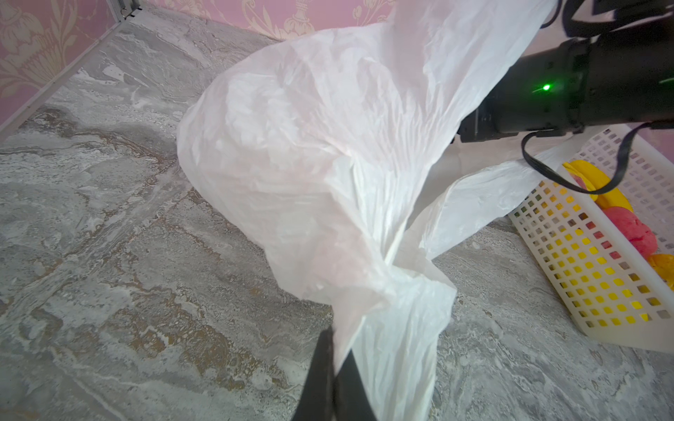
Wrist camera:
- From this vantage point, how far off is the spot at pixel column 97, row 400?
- 16.1 cm.
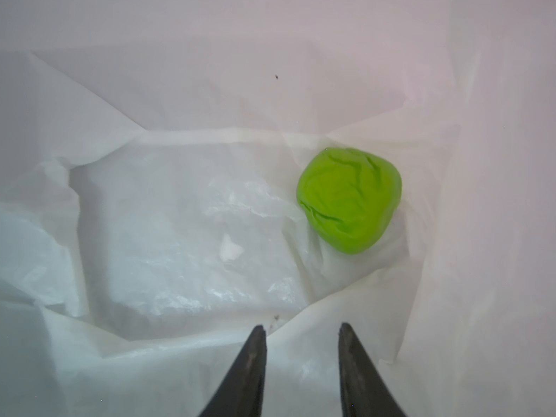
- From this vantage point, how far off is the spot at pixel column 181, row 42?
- 27.6 cm.
